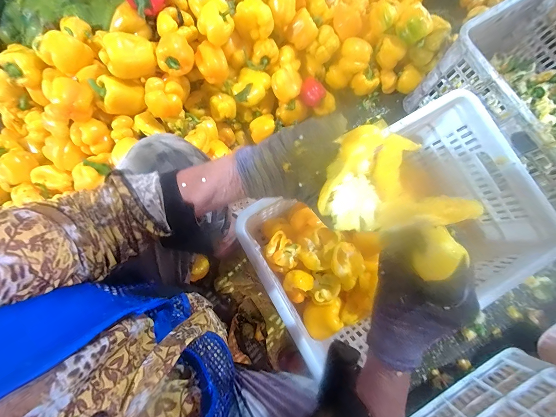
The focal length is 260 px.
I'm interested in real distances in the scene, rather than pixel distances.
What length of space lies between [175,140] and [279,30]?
0.54 meters

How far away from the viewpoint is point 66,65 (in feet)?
1.91

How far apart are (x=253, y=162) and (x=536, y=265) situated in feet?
1.74

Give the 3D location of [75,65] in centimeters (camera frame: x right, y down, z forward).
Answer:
(-45.6, -32.3, 58.6)

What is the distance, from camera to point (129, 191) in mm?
277

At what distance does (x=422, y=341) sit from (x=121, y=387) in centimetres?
24.7

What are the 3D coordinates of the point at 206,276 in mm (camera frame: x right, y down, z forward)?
(-193, 184, 704)

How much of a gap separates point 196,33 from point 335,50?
368mm

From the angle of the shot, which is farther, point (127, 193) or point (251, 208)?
point (251, 208)

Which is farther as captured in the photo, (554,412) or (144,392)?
(554,412)

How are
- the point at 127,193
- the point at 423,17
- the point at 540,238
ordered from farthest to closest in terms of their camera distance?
the point at 423,17 → the point at 540,238 → the point at 127,193

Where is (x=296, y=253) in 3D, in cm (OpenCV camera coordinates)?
(4.0, 9.6, 55.6)

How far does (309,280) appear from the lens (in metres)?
0.56

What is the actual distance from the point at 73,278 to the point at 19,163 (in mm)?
658

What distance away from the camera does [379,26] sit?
708mm

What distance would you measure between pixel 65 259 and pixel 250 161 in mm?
190

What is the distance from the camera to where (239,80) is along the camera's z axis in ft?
2.29

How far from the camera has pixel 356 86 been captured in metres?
0.76

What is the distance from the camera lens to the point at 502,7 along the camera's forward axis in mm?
552

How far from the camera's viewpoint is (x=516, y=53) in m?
0.73

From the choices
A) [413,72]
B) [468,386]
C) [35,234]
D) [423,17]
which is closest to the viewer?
[35,234]

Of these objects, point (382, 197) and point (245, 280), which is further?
point (245, 280)

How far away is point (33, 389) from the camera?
0.15 m
